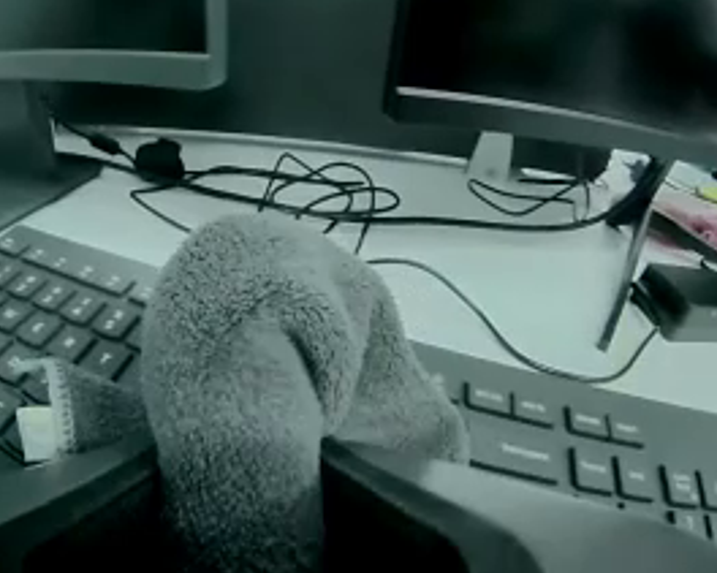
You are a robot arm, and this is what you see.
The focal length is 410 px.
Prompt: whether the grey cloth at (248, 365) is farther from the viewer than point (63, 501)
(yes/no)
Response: yes

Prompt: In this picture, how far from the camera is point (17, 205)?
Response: Roughly 23.5 cm.

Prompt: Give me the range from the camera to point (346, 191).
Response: Approximately 34.9 cm.

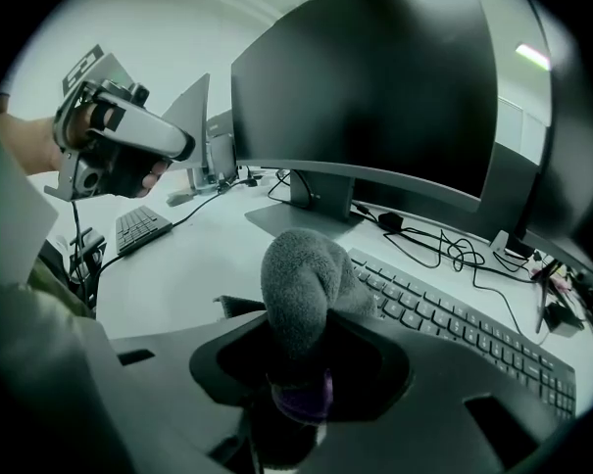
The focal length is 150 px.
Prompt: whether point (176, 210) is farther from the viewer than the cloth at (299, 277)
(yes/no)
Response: yes

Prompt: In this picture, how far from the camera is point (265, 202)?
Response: Roughly 42.7 cm.

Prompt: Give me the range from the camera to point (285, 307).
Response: Approximately 8.5 cm.

